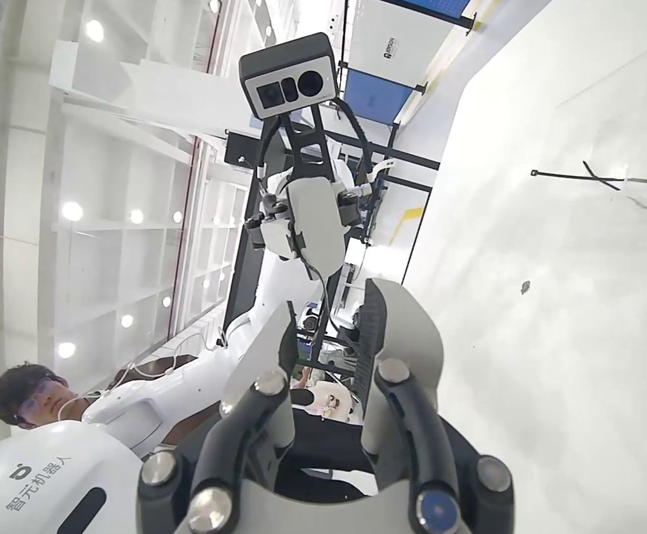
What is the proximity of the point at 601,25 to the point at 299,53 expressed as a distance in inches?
11.59

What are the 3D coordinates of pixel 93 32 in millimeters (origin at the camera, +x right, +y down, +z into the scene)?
(-1860, -1890, 2495)

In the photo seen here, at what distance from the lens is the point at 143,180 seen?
3.575 meters

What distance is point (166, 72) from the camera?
7.667 feet

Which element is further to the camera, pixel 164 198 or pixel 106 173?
pixel 164 198

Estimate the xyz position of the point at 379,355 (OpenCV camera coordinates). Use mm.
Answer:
(16, 27, 89)

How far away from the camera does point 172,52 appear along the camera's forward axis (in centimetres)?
341.7

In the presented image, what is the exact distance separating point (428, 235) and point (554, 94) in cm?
33.9

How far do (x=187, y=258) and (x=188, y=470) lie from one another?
4.878 meters

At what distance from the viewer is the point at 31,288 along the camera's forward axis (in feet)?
8.011

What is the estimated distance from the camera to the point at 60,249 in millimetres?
2757

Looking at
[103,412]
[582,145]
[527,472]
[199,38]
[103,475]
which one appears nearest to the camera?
[527,472]

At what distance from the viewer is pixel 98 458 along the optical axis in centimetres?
36.4

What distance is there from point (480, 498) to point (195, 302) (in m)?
5.609

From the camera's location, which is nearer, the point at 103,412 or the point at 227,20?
the point at 103,412

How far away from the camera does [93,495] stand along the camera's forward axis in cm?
32.8

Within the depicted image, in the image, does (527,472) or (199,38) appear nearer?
(527,472)

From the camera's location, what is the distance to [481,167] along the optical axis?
472mm

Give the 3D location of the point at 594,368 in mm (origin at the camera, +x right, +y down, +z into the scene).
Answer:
(190, 72, 201)

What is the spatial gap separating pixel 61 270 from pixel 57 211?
60.7cm

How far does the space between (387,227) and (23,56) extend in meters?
3.281

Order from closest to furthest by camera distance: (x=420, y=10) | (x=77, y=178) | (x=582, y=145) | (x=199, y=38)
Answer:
(x=582, y=145) < (x=420, y=10) < (x=77, y=178) < (x=199, y=38)

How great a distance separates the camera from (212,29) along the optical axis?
384.5 centimetres
